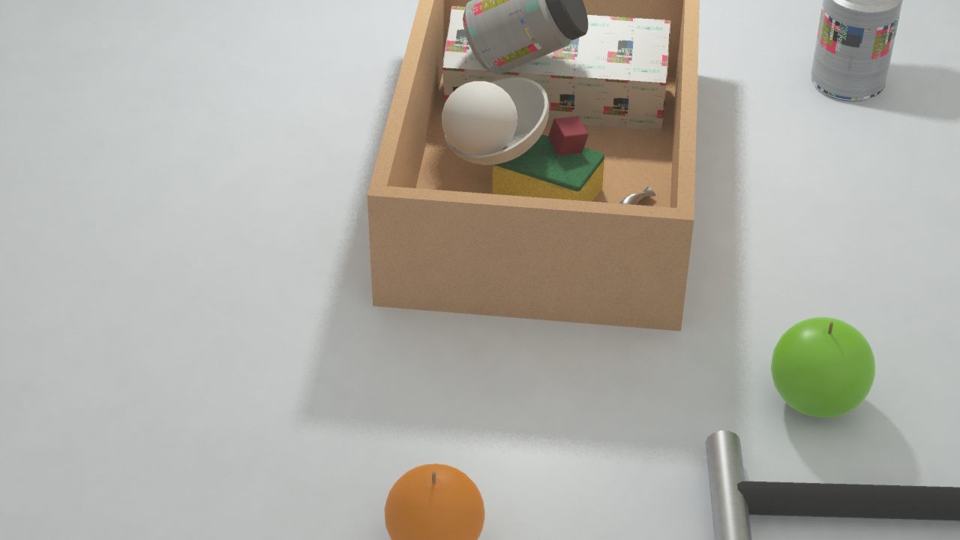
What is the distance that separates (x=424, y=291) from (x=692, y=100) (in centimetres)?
28.4

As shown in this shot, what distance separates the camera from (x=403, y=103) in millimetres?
1407

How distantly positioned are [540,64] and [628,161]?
0.123m

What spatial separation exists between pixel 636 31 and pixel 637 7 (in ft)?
0.190

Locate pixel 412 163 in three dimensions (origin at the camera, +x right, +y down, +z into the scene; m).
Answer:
(-0.060, -0.095, 1.472)

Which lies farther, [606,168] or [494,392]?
[606,168]

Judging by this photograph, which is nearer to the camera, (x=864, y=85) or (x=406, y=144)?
(x=406, y=144)

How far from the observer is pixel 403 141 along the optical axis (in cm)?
139.6

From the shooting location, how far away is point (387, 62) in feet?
5.463

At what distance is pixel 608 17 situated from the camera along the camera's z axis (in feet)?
5.098

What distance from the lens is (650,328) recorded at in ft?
4.497

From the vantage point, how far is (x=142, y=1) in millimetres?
1749

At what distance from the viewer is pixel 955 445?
4.179ft

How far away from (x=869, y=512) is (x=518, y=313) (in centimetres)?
33.8

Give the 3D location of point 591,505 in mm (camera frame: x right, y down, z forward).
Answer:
(83, 176, 1227)

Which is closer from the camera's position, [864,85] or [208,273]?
[208,273]

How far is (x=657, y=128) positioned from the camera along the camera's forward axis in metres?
1.574
